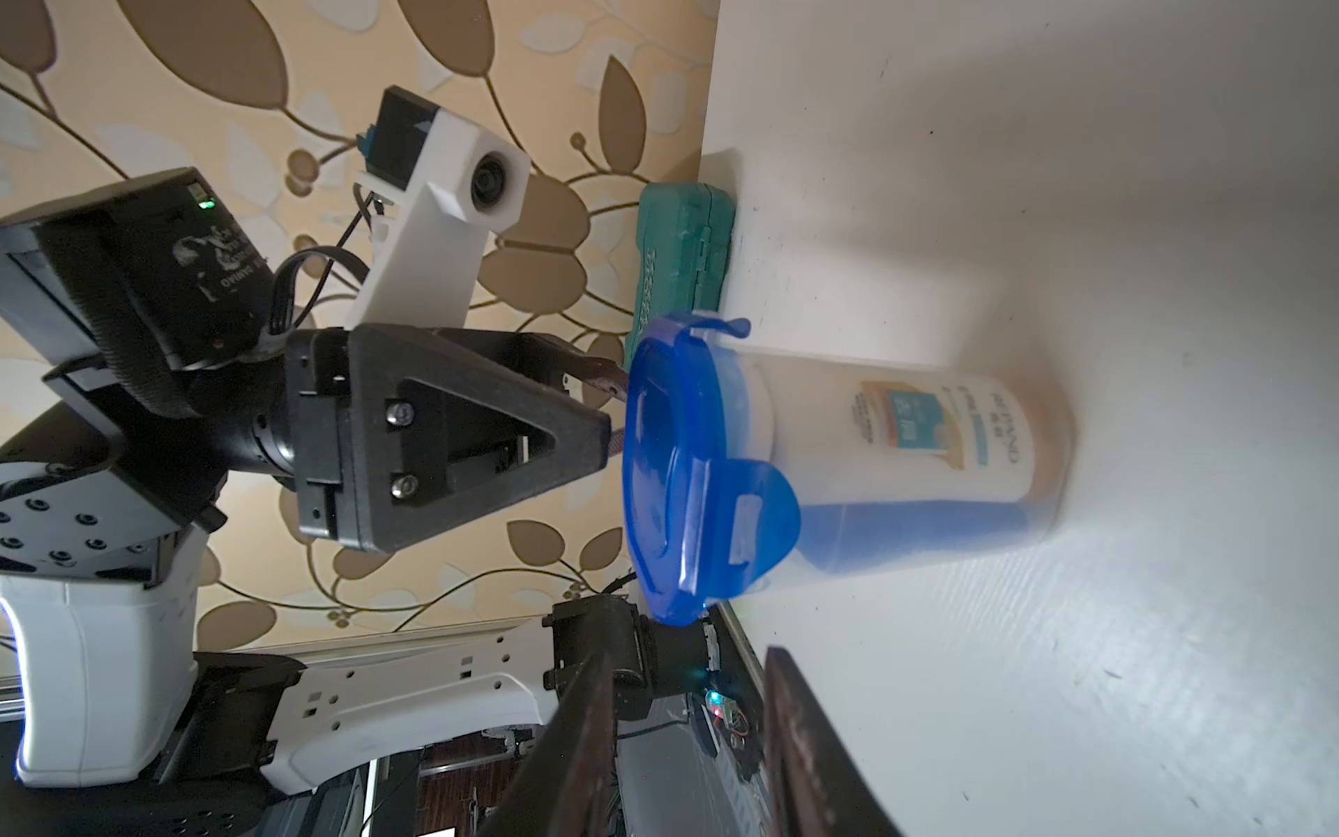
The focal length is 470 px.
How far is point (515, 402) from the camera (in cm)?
15.1
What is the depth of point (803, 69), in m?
0.317
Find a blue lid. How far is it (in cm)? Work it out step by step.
Location: (704, 553)
Endpoints: (657, 318), (732, 596)
Apparent size = √((732 − 657)² + (596 − 318)²) = 288 px
Real size ≈ 7.4 cm
Depth = focal length × real size ÷ apparent size = 470 × 7.4 ÷ 288 = 12.1 cm
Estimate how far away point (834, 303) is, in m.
0.285
